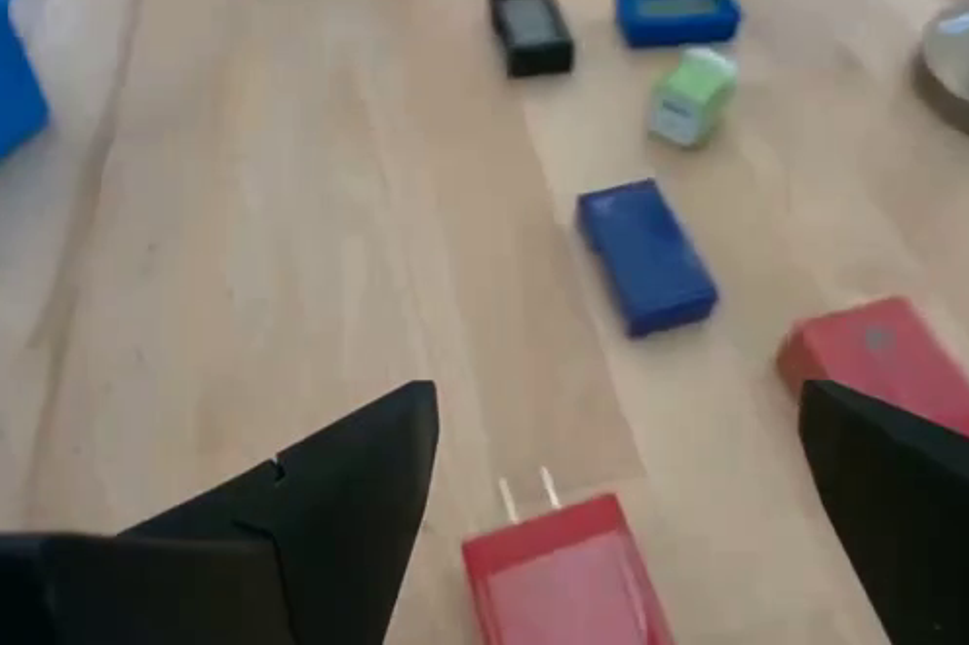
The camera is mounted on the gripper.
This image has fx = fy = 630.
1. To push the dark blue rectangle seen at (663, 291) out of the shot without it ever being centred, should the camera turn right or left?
left
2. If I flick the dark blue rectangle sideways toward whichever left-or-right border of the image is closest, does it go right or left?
right
